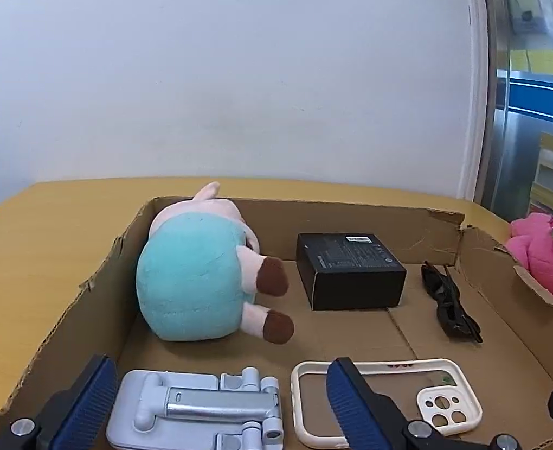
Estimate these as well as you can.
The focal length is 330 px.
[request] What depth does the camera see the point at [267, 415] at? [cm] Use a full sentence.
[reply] The depth of the point at [267, 415] is 17.3 cm.
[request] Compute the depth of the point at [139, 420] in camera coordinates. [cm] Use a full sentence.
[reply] Seen from the camera, the point at [139, 420] lies at a depth of 15.6 cm.
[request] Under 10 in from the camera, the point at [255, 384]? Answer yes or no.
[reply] yes
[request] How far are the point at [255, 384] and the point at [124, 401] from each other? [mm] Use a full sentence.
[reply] Going straight from the point at [255, 384] to the point at [124, 401] covers 86 mm.
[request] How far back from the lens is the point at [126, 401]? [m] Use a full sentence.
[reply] The z-distance from the camera to the point at [126, 401] is 0.172 m.
